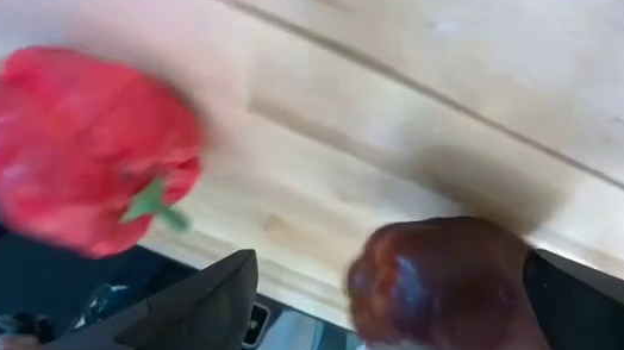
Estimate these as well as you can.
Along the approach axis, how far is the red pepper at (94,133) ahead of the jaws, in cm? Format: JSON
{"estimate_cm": 2.5}
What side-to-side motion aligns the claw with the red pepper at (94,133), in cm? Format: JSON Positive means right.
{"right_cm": -9.6}
